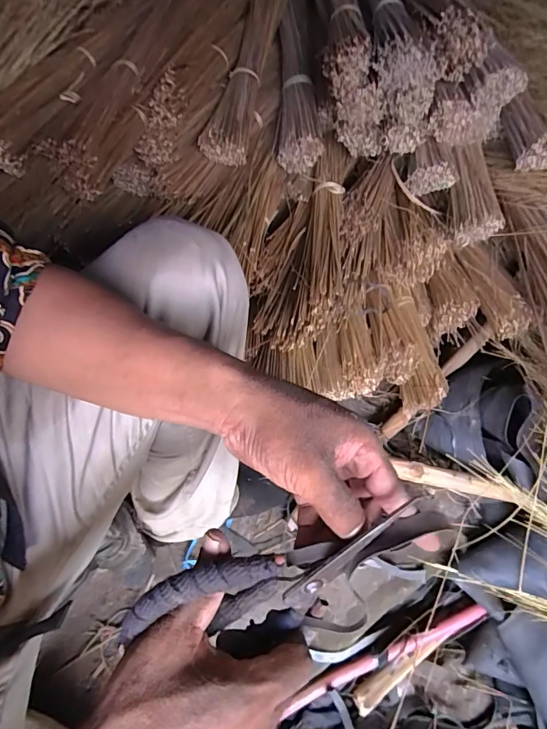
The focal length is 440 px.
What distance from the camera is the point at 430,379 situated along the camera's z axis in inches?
27.00

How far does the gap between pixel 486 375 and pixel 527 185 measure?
0.30m

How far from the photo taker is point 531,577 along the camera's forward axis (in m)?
0.60

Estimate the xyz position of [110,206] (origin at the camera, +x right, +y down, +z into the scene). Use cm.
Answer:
(-25.8, -25.1, 70.0)

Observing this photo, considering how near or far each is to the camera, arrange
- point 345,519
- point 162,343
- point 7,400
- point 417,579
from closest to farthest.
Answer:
point 345,519
point 162,343
point 7,400
point 417,579

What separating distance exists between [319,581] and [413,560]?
43.9 centimetres

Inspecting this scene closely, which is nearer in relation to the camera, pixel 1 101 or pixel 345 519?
pixel 345 519

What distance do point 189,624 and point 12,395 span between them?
26.8 centimetres

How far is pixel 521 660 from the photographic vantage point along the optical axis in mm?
596

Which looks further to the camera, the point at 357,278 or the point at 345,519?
the point at 357,278

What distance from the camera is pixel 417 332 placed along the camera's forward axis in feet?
2.39

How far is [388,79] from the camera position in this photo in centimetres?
57.6

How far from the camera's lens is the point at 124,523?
1.813 ft

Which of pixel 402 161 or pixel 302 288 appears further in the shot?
pixel 402 161

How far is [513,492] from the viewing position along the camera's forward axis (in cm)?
62.7

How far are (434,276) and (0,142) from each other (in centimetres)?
67.9

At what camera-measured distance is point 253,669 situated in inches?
9.79

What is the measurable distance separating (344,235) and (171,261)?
1.280 feet

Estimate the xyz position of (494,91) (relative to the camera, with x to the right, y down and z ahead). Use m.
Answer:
(0.289, -0.356, 0.565)

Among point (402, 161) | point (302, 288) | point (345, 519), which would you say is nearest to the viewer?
point (345, 519)

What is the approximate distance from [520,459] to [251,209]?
540 millimetres

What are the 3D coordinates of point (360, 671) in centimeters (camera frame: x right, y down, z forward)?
(12.4, 43.6, 62.2)

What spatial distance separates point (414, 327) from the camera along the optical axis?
73.1 centimetres
